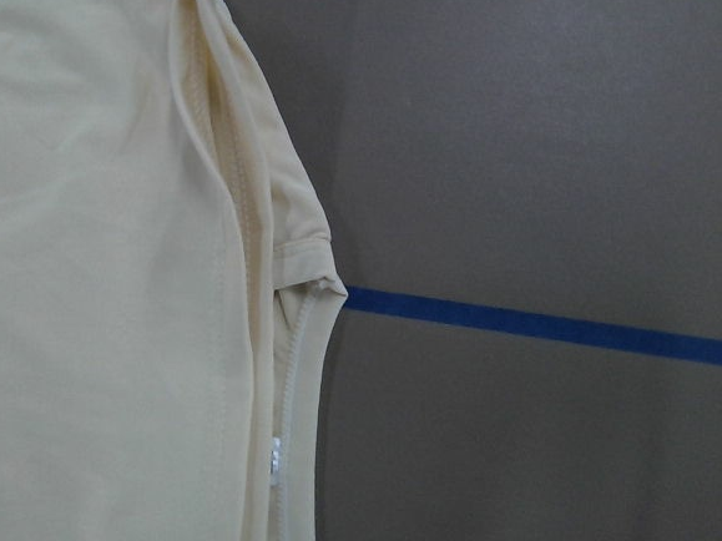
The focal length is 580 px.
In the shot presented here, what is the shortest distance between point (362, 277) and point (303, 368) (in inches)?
1.83

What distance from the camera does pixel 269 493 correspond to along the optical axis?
0.242 meters

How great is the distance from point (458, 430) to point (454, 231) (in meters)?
0.084

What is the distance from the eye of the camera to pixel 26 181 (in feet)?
0.846

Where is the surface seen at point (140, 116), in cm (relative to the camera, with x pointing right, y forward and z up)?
(-10.3, 26.5, 7.2)

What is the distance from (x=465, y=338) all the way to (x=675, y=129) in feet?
0.413

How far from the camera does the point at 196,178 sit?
0.260 meters

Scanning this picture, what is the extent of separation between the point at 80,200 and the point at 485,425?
203mm

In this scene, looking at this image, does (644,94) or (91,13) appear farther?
(91,13)

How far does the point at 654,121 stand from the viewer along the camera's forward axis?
0.811 ft

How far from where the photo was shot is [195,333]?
248 mm

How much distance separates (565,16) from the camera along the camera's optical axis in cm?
25.3

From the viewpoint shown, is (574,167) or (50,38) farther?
(50,38)

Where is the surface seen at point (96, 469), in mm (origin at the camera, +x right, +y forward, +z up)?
(-114, 247, -86)

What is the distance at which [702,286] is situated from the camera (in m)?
0.240

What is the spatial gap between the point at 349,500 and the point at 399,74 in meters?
0.186

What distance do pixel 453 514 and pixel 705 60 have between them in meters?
0.220

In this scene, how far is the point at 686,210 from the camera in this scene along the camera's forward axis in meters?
0.243

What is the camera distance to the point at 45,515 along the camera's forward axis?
0.810 feet

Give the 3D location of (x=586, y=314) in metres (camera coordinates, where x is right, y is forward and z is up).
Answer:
(0.094, 0.243, -0.018)

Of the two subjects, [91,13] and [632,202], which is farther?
[91,13]
